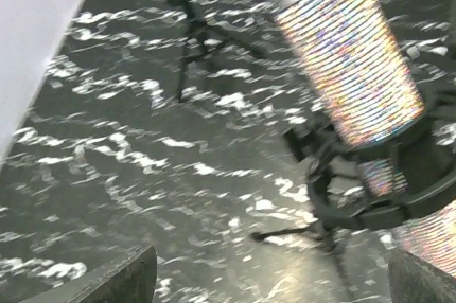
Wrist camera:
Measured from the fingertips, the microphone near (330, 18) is 99 mm away.
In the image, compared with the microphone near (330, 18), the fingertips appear lower.
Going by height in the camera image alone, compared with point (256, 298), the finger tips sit higher.
